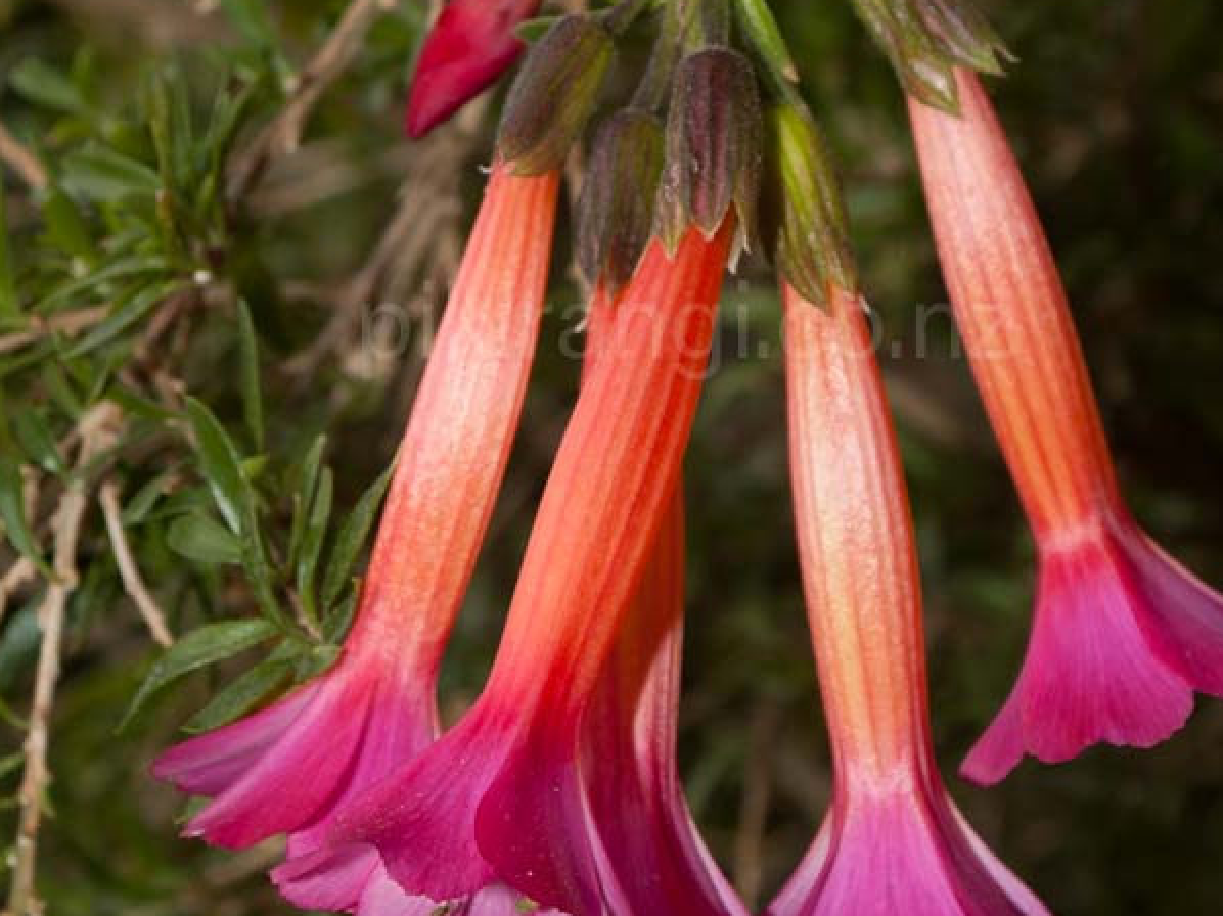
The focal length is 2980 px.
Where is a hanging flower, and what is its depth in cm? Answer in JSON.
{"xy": [575, 583], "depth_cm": 27.0}
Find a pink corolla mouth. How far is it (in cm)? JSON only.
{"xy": [477, 835], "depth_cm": 25.5}
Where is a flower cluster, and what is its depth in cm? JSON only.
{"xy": [598, 585], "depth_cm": 27.1}
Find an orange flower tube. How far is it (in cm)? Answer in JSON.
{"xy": [890, 796], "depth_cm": 28.2}
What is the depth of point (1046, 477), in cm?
28.8
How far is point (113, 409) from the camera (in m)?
0.299
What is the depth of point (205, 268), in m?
0.304
